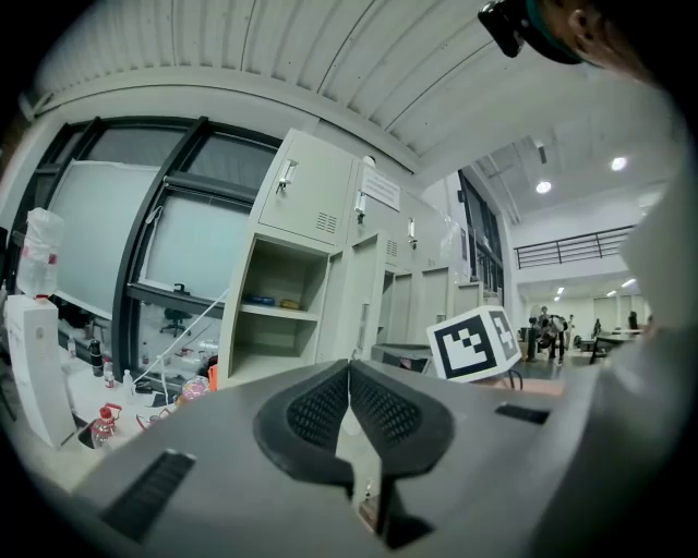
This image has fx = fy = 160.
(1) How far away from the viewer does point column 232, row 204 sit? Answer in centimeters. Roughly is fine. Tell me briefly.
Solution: Point column 232, row 204 appears at a camera distance of 104 cm.
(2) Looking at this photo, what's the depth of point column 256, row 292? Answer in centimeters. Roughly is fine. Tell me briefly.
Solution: The z-distance from the camera to point column 256, row 292 is 76 cm.
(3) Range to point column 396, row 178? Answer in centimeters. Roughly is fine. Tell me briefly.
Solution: Along the camera's viewing axis, point column 396, row 178 is 145 cm out.
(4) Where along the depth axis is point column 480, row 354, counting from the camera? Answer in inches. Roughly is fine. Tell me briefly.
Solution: The depth of point column 480, row 354 is 5 in.
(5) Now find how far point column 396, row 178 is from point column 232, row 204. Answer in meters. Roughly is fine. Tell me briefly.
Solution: A string stretched from point column 232, row 204 to point column 396, row 178 would measure 1.48 m.
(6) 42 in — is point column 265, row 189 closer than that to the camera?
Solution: yes
